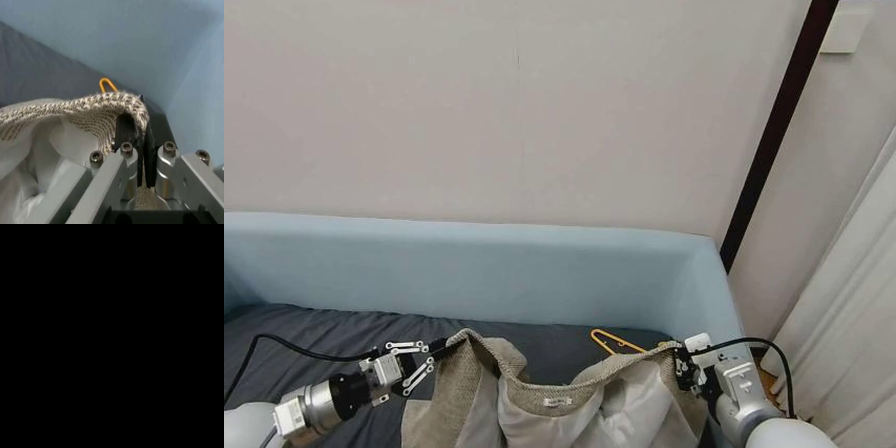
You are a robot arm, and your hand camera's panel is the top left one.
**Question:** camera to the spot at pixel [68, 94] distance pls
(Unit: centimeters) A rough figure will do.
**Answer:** Somewhere near 57 cm.

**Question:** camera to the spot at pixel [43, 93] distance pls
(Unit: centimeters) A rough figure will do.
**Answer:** Somewhere near 55 cm.

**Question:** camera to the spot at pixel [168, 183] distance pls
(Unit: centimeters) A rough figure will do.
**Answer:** Somewhere near 9 cm.

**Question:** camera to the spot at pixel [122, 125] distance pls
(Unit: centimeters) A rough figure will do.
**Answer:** Somewhere near 12 cm.

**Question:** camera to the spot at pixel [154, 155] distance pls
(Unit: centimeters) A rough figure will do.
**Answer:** Somewhere near 10 cm.

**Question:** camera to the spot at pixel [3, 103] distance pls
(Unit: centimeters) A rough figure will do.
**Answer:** Somewhere near 50 cm.

